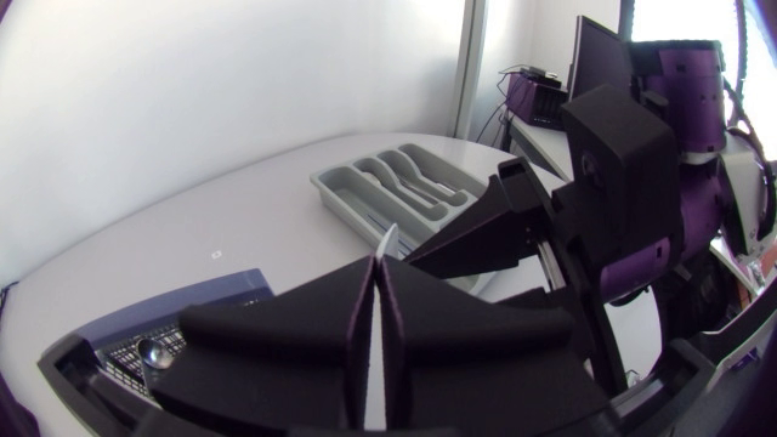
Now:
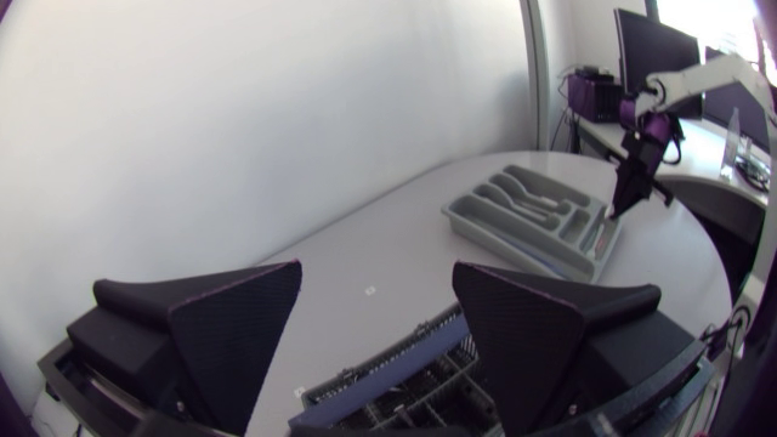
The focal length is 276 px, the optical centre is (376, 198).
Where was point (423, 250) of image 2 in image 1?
[283, 221]
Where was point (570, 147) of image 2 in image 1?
[497, 144]
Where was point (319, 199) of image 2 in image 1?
[198, 153]
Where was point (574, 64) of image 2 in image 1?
[523, 64]
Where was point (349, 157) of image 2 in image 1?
[235, 112]
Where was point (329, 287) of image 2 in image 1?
[182, 246]
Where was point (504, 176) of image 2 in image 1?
[398, 154]
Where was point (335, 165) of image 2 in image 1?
[219, 119]
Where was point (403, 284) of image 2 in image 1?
[250, 254]
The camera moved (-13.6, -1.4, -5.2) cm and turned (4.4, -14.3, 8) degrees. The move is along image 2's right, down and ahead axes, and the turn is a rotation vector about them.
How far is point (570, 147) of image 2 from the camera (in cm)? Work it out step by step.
Match in image 1: (497, 144)
Lens distortion: too large to triangulate
Depth: about 122.7 cm
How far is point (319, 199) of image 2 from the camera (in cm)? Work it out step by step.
Match in image 1: (198, 153)
Lens distortion: too large to triangulate
Depth: about 70.5 cm
